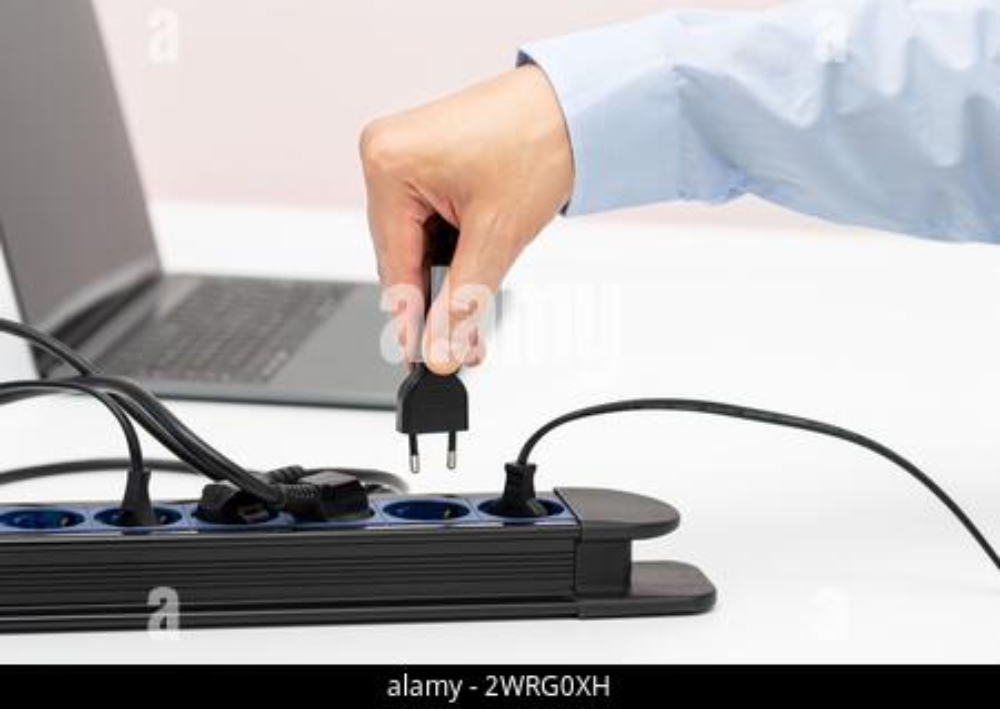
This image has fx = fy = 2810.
Camera-to-black electrical plug located at x=421, y=381 range?
1.32 m.

Check the length of the black electrical plug located at x=421, y=381.
0.12 m.

Between the laptop keyboard and the shirt cuff, what's closest to the camera?
The shirt cuff.

